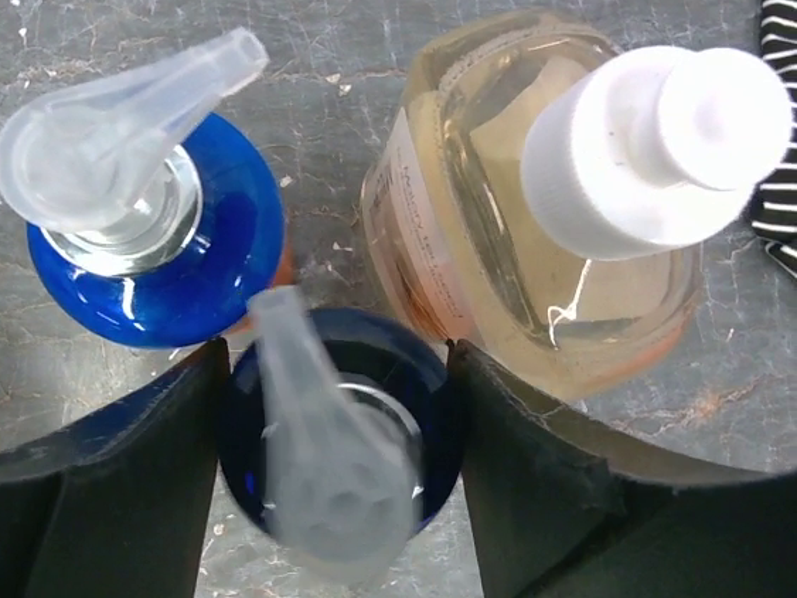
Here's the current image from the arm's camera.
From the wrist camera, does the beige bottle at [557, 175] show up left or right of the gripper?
Right.
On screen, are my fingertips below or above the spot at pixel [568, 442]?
Above.
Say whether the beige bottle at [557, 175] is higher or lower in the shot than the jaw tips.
Higher.
